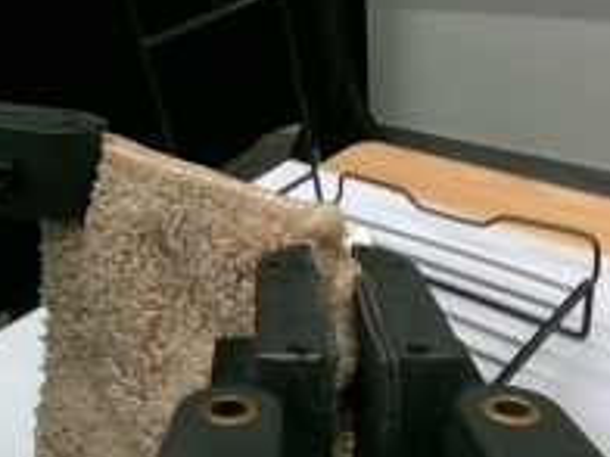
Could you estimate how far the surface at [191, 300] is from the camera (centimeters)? That's 15.4 centimeters.
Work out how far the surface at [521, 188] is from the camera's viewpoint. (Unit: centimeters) I'd say 56.6 centimeters.
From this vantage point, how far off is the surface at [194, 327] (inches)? Somewhere near 6.0 inches.
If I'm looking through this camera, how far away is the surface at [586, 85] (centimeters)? Maybe 148.8 centimeters.
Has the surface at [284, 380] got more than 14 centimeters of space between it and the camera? No.
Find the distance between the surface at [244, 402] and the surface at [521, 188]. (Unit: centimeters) Straight line: 53.1 centimeters.
